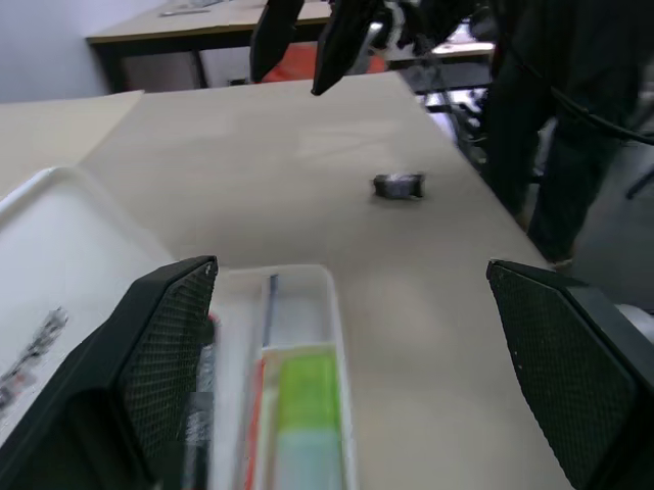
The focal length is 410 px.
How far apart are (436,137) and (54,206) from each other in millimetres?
397

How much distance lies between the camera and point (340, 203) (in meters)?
0.345

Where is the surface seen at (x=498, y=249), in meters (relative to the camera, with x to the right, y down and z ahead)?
(0.123, 0.001, 0.285)

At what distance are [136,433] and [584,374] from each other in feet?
0.239

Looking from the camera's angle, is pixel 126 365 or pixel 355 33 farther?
pixel 355 33

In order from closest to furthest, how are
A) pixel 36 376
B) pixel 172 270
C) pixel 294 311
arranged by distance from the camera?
pixel 172 270, pixel 36 376, pixel 294 311

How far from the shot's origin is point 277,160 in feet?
1.384

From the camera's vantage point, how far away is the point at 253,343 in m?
0.218

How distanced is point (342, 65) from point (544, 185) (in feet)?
2.953

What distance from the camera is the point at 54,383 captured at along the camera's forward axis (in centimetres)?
5.8

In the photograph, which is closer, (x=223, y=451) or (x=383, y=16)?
(x=223, y=451)

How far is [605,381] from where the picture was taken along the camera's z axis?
6.2 centimetres

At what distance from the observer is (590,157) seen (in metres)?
0.891

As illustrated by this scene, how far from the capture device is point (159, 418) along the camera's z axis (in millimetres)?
69

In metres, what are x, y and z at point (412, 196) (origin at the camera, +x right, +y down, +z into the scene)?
(0.073, -0.043, 0.340)

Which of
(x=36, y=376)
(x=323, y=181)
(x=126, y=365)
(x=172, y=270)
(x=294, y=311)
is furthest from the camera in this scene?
(x=323, y=181)

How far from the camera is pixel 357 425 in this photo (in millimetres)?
181

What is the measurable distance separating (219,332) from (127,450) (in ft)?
0.542

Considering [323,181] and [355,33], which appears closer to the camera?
[355,33]

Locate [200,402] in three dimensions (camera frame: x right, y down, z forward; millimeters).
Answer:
(-56, 70, 180)

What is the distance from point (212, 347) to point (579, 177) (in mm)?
983

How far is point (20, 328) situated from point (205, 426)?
0.266ft

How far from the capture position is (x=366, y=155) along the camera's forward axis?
0.426 m
